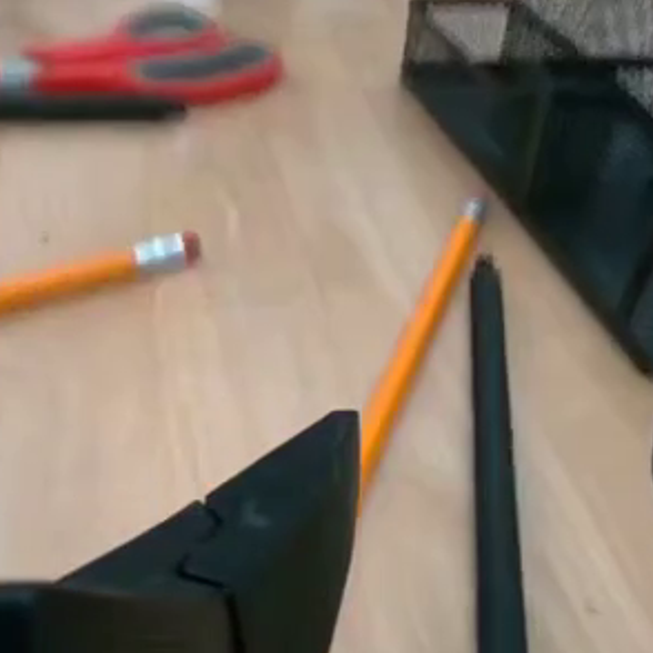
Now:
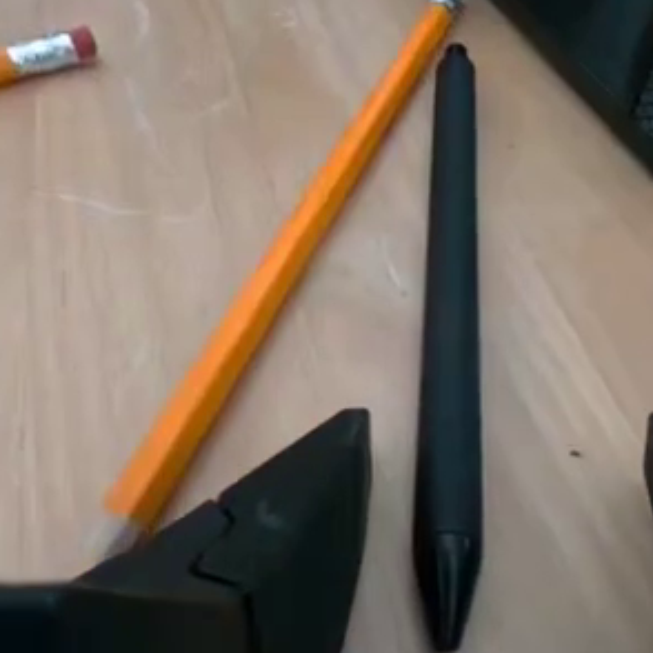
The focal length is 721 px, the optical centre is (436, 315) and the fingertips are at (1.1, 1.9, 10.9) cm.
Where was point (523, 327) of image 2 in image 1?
[549, 506]
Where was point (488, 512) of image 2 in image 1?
out of view
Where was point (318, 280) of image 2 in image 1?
[389, 461]
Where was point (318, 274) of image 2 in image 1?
[389, 455]
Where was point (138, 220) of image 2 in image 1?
[245, 402]
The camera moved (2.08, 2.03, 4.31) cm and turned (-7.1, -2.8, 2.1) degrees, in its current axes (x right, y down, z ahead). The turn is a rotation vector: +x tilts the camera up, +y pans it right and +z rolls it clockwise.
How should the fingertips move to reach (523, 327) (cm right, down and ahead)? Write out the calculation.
Same point in image 1: (549, 506)
Lens distortion: small
Corrected for the turn = (549, 506) rotated by (7.1, 2.8, -2.1) degrees = (587, 409)
Shift in y = 409 - 327 = 82 px
Pixels from centre = 409 - 315 = 94 px
Depth = (focal length * move down - pixels from centre * move ahead) / shift = (721 * 2.03 - 94 * 4.31) / 82 = (1463.63 - 405.14) / 82 = 1058.49 / 82 = 12.9 cm
Right of the camera = (x - centre x) * depth / focal length = (523 - 436) * 12.9 / 721 = 1.6 cm
Down from the camera = (y - centre y) * depth / focal length = (327 - 315) * 12.9 / 721 = 0.2 cm
From the fingertips = (right, down, depth) - fingertips = (1.6, 0.2, 12.9) - (1.1, 1.9, 10.9) = (0.5, -1.7, 2.0) cm
Between the fingers? no
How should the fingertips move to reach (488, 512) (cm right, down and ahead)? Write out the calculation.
Same point in image 1: out of view, so can't triangulate
Depth by eye: about 10.9 cm
Right of the camera = (x - centre x) * depth / focal length = (488 - 436) * 10.9 / 721 = 0.8 cm
Down from the camera = (y - centre y) * depth / focal length = (512 - 315) * 10.9 / 721 = 3.0 cm
From the fingertips = (right, down, depth) - fingertips = (0.8, 3.0, 10.9) - (1.1, 1.9, 10.9) = (-0.3, 1.1, 0.0) cm
Between the fingers? maybe
